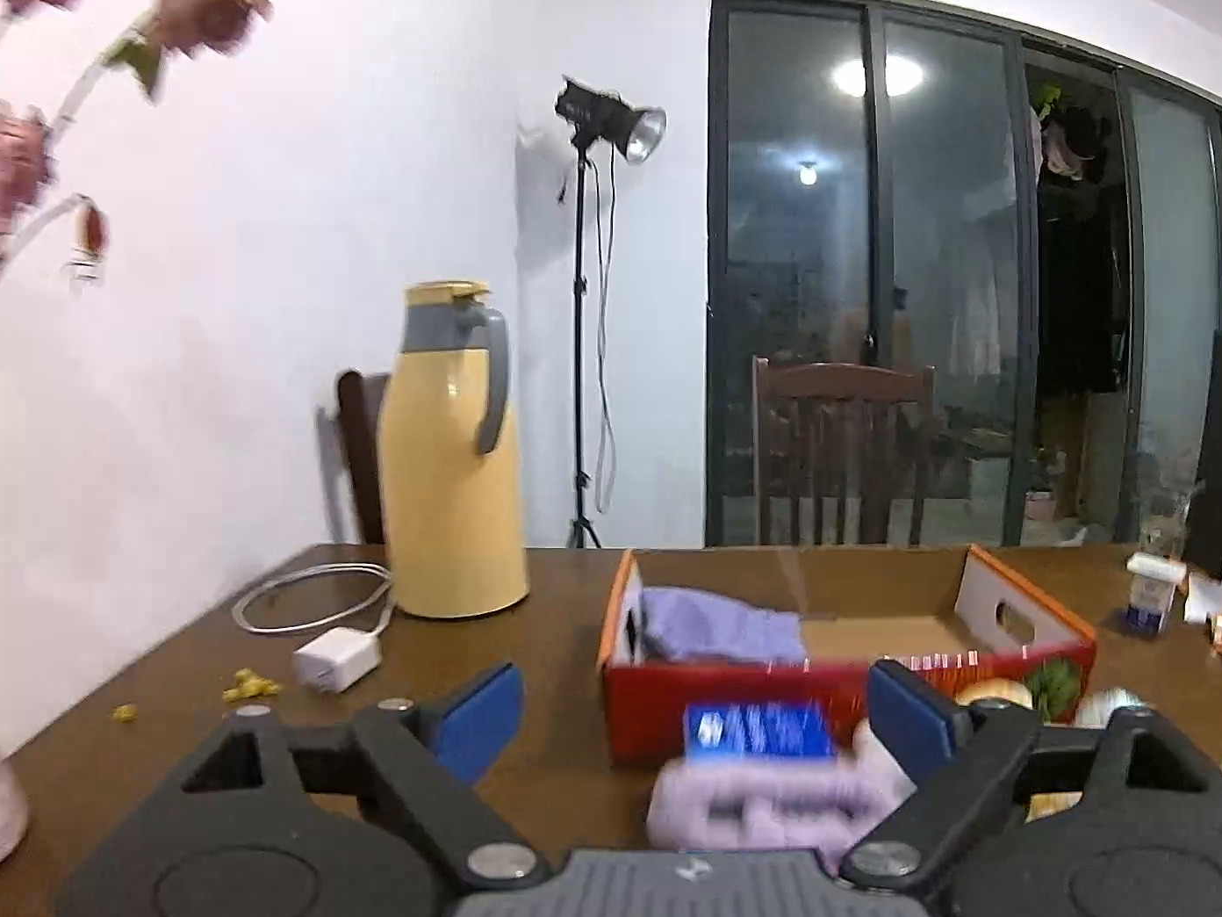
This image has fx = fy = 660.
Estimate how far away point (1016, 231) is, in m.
1.996
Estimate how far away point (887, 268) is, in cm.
200.5
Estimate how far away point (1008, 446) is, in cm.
219.9
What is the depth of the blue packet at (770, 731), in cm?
33.2
